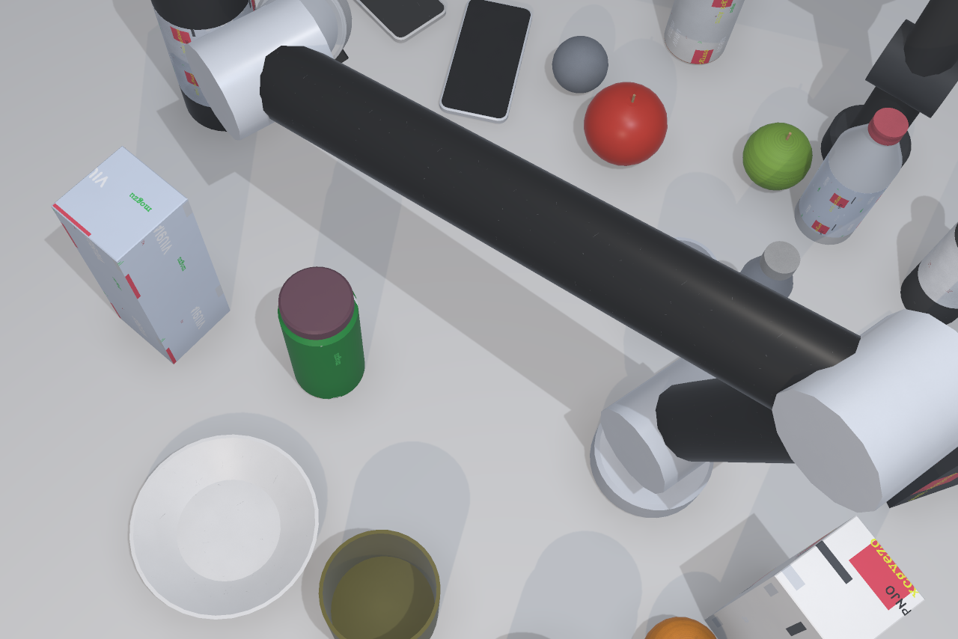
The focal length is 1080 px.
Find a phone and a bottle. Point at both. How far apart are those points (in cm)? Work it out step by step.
Phone: pixel (486, 61), depth ≈ 111.6 cm
Bottle: pixel (852, 178), depth ≈ 95.6 cm
Difference in the image plane ≈ 35.2 cm
Depth difference = 111.6 - 95.6 = 16.0 cm
Straight-line distance = sqrt(difference in the image plane^2 + depth difference^2) = sqrt(35.2^2 + 16.0^2) = 38.7 cm
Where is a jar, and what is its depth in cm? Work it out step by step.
Location: (322, 331)
Edge pixels: (285, 342), (359, 323)
Size in pixels = sqrt((359 - 285)^2 + (342 - 323)^2) = 76 px
Real size ≈ 6.1 cm
Distance from the camera = focal length * real size / size in pixels = 1080 * 6.1 / 76 = 86.7 cm
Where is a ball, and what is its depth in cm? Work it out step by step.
Location: (580, 64)
Edge pixels: (580, 36), (580, 93)
Size in pixels = 93 - 36 = 57 px
Real size ≈ 5.5 cm
Distance from the camera = focal length * real size / size in pixels = 1080 * 5.5 / 57 = 104.2 cm
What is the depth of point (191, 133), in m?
1.072
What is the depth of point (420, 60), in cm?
112.2
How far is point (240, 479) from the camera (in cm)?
92.8
